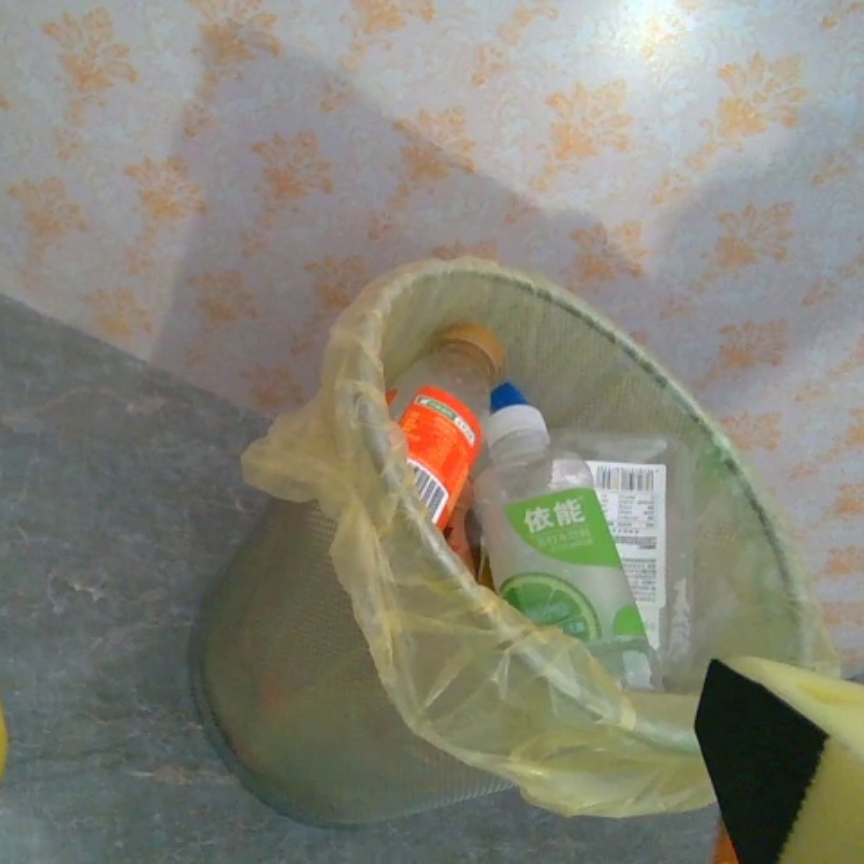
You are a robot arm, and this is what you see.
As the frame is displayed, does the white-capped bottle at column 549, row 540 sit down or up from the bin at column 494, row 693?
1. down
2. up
2
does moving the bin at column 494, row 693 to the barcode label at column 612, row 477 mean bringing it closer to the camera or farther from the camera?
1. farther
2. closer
1
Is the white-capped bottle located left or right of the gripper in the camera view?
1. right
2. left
1
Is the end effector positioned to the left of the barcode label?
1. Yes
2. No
1
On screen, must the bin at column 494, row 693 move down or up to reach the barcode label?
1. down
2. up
2
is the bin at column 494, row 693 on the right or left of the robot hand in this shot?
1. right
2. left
1
